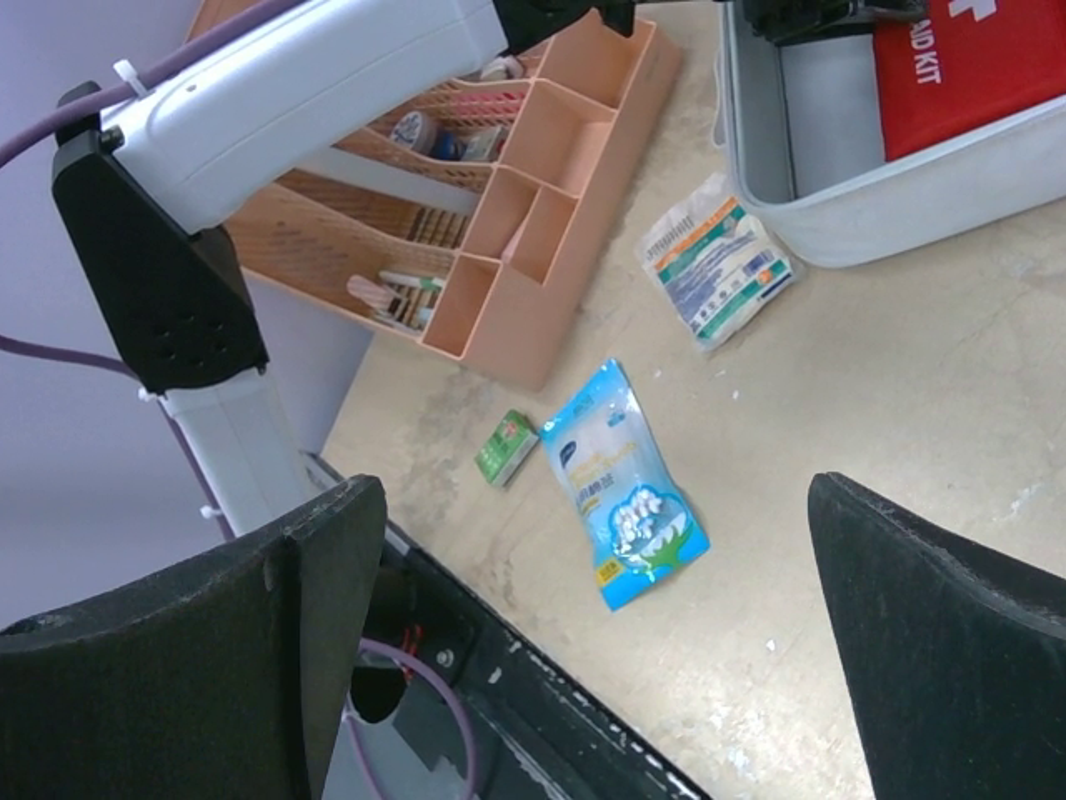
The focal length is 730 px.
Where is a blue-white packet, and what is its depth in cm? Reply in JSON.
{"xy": [607, 462], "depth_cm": 53.6}
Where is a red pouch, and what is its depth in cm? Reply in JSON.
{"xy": [993, 57], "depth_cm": 41.8}
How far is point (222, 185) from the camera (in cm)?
33.3
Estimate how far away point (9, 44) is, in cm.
57.3
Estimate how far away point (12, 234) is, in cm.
60.9
